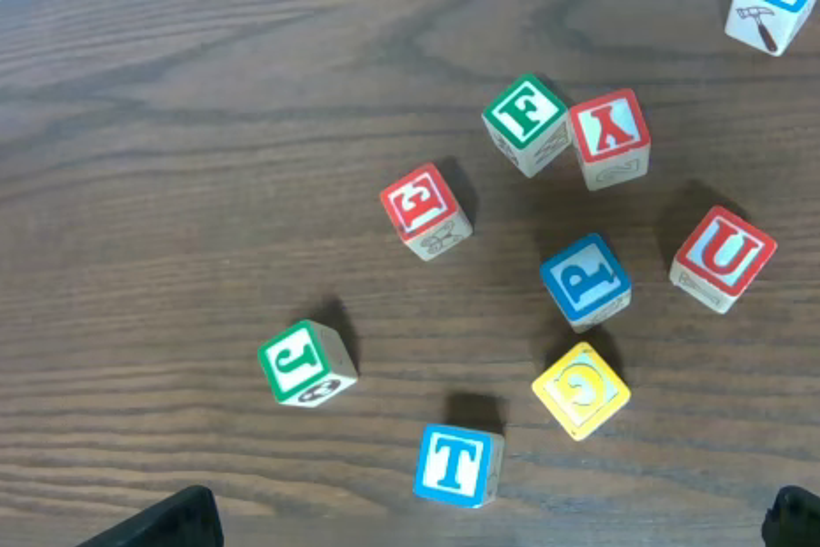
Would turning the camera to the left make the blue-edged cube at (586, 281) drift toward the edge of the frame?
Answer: yes
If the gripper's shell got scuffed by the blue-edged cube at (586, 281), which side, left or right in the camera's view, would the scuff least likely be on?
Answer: left
